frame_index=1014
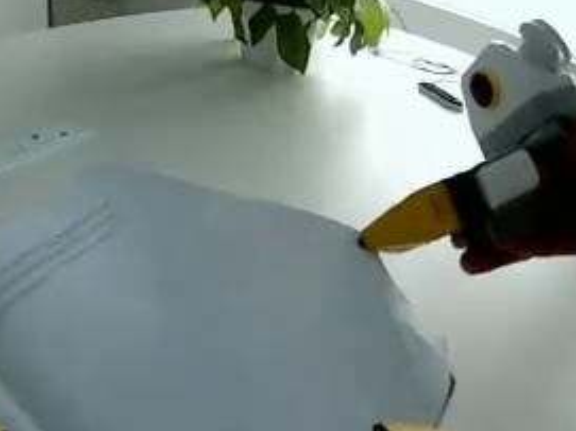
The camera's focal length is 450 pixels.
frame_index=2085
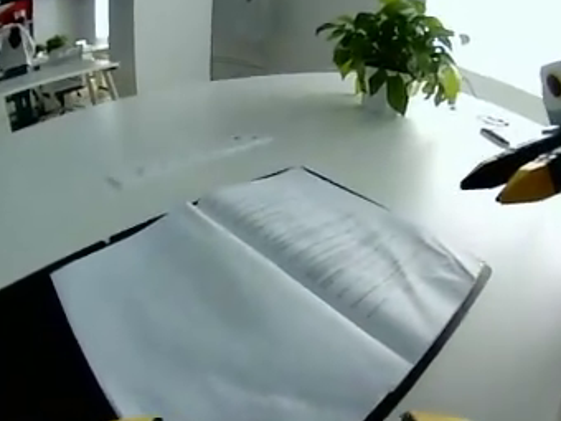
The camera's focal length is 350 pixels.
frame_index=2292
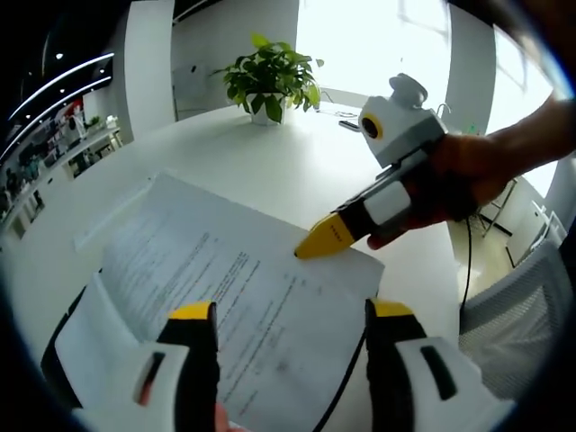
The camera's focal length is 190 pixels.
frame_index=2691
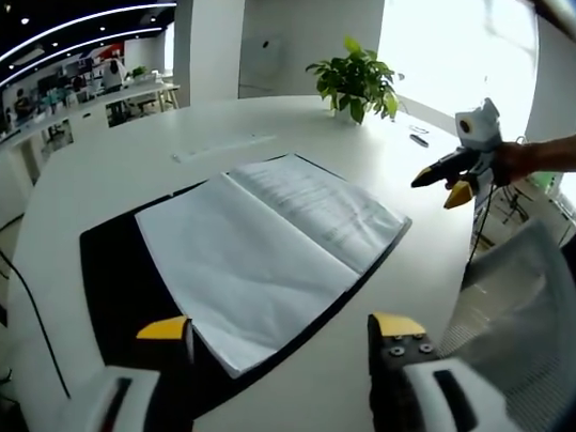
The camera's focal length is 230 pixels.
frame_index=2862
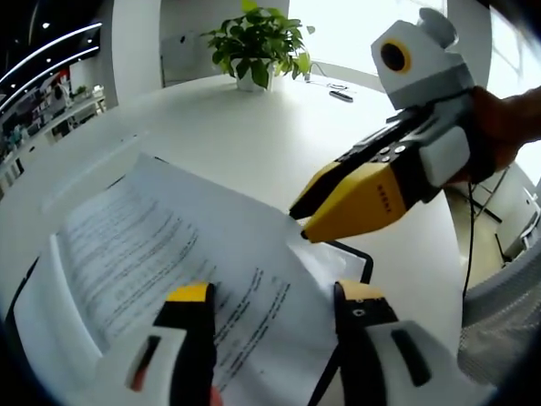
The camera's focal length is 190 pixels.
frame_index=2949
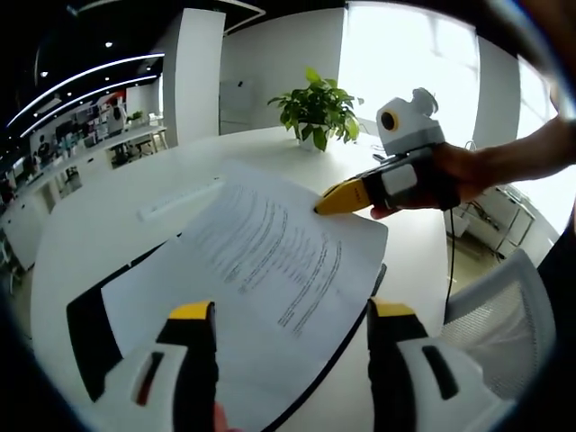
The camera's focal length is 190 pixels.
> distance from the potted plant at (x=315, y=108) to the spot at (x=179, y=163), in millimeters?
about 581 mm
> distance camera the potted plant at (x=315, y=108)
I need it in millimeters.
about 672 mm
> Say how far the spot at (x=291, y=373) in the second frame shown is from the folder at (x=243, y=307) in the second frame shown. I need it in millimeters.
about 73 mm
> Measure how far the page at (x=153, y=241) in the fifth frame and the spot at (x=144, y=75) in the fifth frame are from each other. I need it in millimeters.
about 2875 mm
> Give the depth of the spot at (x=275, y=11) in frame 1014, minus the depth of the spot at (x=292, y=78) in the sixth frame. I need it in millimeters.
-1499 mm
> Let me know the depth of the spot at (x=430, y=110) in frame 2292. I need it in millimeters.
about 113 mm
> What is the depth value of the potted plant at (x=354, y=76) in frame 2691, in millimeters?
about 736 mm
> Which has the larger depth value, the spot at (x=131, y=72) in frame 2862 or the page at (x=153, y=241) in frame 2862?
the spot at (x=131, y=72) in frame 2862
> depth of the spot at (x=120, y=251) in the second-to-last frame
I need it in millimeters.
about 128 mm
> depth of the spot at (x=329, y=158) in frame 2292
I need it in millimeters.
about 434 mm
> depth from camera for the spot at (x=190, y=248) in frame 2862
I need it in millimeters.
about 144 mm
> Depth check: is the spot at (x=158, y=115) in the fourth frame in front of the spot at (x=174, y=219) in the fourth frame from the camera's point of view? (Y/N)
N
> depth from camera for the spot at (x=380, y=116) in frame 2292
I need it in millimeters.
about 138 mm
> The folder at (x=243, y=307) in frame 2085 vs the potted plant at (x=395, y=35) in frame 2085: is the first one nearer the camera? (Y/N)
Y
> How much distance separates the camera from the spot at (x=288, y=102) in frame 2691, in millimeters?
about 1128 mm
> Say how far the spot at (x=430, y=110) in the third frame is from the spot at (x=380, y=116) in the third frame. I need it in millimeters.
about 50 mm
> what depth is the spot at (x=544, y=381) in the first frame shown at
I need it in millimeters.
about 294 mm
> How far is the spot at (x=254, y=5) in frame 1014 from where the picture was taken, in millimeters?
about 698 mm
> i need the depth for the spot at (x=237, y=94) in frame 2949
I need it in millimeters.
about 2700 mm
